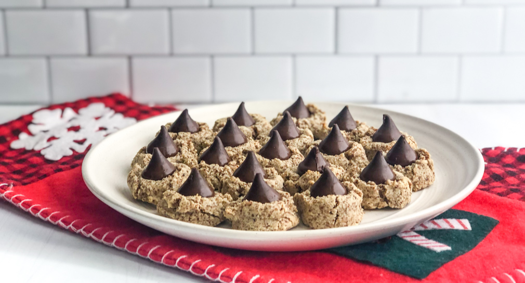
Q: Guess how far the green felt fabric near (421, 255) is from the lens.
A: Around 50.8 cm
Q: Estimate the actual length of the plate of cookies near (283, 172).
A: Around 27.7 cm
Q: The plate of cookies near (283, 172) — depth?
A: Around 58.7 cm
